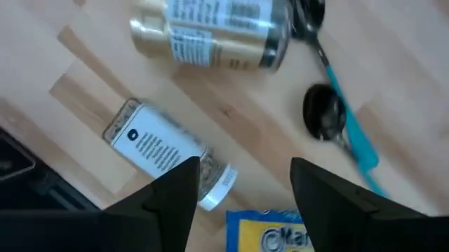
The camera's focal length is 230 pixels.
Euclidean distance to the gripper's fingertips: which is larger, that of the white label at <163, 151> or that of the yellow-and-blue food packet at <276, 236>? Name the object.
Answer: The yellow-and-blue food packet.
If we want the gripper farther from the gold-lidded jar at <219, 29>, do we nudge it right or left?
Answer: Right.
Looking at the frame, which way is the gold-lidded jar at <219, 29> from the white label at <163, 151>, up or down?
Answer: Up.
